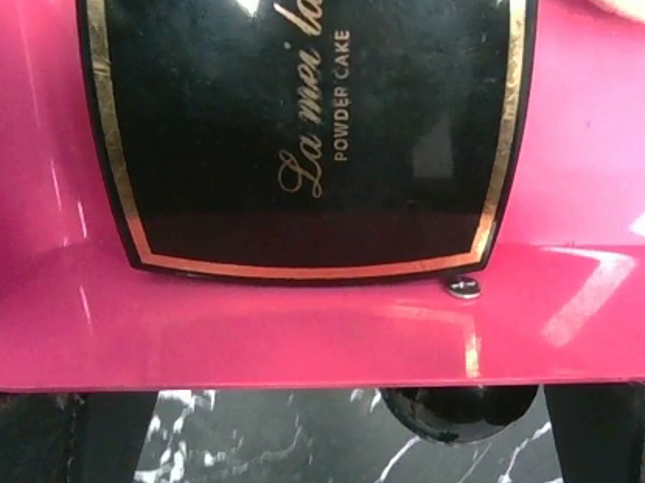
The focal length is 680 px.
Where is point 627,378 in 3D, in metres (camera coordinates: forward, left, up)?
(0.096, -0.045, -0.020)

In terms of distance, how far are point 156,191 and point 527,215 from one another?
2.75 inches

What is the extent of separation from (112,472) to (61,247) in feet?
0.142

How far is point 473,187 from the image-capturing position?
0.106 meters

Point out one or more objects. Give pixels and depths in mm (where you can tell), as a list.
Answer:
- black compact (306, 86): 100 mm
- little drawer knob (454, 412)

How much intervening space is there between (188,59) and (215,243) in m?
0.029

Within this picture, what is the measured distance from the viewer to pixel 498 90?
10.0 cm

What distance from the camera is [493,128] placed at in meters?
0.102

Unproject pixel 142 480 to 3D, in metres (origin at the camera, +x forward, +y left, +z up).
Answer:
(0.263, 0.068, -0.092)

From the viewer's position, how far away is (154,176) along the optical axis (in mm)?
107

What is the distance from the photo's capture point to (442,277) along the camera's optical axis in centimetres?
11.7

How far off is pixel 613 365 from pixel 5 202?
4.07 inches

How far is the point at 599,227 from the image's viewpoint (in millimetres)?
130

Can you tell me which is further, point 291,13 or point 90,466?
point 90,466

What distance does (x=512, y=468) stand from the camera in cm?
26.5

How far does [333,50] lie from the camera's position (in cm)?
9.8
